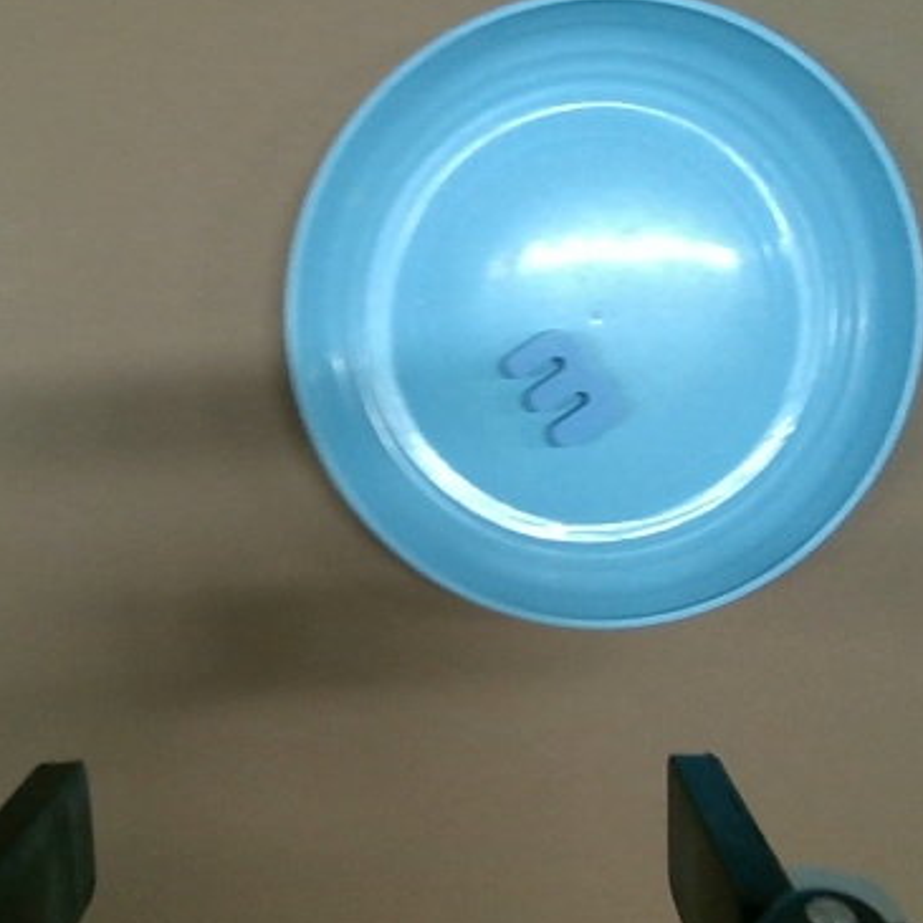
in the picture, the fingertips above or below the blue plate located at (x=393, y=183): below
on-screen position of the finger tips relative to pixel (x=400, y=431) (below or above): below
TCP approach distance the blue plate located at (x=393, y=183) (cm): 16.4
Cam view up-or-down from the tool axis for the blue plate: up
